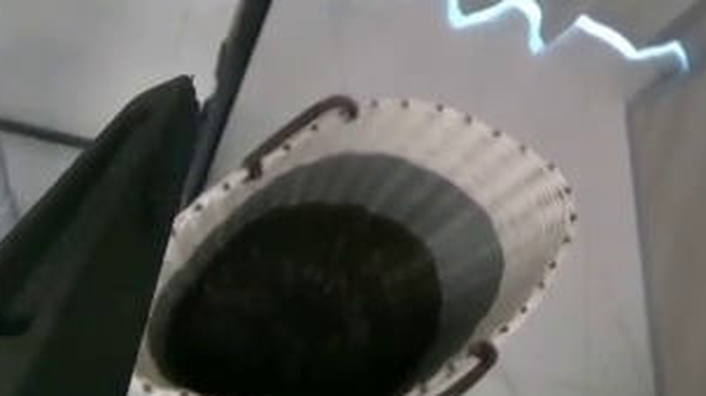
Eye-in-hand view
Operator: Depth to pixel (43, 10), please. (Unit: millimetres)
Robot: 1266 mm
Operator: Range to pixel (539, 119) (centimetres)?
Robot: 150.0 cm
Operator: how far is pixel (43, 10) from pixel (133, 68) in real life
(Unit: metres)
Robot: 0.173 m
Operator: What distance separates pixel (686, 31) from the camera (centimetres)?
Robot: 159.8 cm
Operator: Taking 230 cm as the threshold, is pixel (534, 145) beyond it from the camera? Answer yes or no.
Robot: No
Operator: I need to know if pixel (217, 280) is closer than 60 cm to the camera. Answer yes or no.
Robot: No
